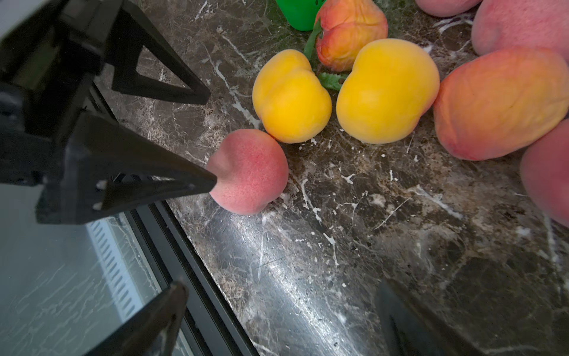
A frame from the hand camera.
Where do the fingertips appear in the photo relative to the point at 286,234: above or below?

below

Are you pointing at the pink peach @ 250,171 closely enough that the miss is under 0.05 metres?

yes

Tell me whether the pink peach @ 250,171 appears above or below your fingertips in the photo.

above

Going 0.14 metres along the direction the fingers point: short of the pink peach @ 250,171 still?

no

